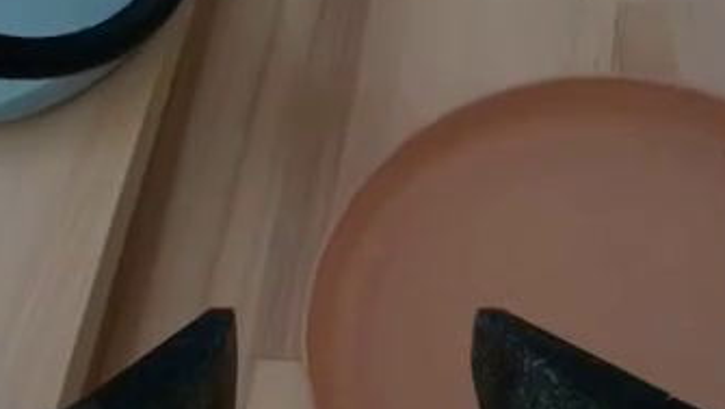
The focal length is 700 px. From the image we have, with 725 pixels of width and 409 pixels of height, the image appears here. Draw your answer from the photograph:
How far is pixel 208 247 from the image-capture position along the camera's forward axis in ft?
0.977

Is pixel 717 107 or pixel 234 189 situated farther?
pixel 234 189

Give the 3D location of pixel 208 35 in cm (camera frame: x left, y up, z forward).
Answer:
(8.0, 8.7, 36.1)

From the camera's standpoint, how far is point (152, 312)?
11.37 inches

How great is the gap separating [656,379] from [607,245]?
1.94 inches

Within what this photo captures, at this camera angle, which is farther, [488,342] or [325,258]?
[325,258]

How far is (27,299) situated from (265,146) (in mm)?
121

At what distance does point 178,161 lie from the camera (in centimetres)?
32.5

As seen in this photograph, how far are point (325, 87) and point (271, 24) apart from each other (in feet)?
0.179

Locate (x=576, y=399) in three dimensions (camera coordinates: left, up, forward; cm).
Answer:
(-2.3, -2.1, 7.7)

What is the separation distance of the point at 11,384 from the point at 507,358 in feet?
0.681

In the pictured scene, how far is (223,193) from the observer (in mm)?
309

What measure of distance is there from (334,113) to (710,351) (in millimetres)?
174

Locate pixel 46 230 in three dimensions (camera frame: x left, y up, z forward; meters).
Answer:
(0.125, -0.010, 0.267)

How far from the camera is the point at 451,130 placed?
0.291 meters

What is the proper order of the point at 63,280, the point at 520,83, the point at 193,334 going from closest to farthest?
the point at 193,334 < the point at 63,280 < the point at 520,83

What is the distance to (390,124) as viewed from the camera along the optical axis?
305 mm

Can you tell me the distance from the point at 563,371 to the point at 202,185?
0.827 ft

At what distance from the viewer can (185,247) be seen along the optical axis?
301 mm

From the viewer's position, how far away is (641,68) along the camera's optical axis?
28.8 cm

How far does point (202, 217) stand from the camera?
30.6cm

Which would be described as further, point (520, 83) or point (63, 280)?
point (520, 83)

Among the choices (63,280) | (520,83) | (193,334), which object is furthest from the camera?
(520,83)
